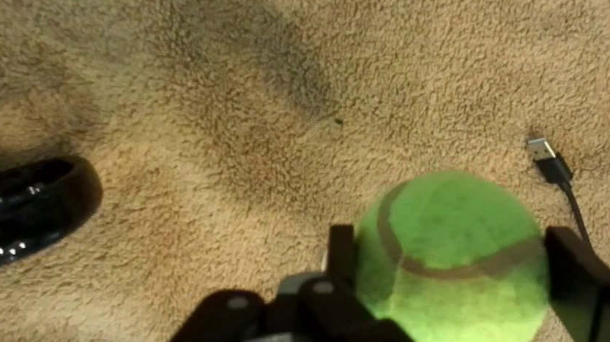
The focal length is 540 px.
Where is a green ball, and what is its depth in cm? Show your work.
Location: (452, 267)
Opposite edges: (377, 202), (537, 330)
Span in pixels = √((537 − 377)² + (330 − 202)²) = 205 px
True span ≈ 5.8 cm
Distance from the camera = focal length × true span / span in pixels = 540 × 5.8 / 205 = 15.3 cm
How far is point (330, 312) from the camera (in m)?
0.11
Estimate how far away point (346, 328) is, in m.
0.10
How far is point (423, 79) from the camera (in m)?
0.27
